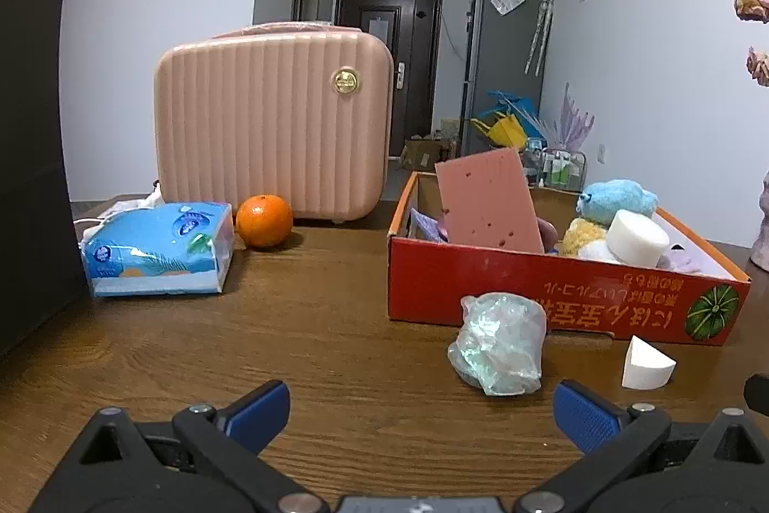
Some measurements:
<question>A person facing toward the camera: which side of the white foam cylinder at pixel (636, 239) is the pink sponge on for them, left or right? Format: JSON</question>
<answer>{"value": "right"}</answer>
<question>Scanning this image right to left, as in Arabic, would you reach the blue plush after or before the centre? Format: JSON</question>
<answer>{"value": "before"}</answer>
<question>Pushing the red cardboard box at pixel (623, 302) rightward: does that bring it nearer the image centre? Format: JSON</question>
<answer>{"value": "no"}</answer>
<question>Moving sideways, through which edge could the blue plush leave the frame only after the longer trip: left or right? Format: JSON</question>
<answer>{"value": "left"}</answer>
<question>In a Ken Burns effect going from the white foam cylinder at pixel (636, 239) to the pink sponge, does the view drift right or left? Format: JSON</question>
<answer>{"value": "left"}</answer>
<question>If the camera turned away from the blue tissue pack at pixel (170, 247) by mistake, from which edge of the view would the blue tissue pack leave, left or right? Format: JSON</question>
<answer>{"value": "left"}</answer>
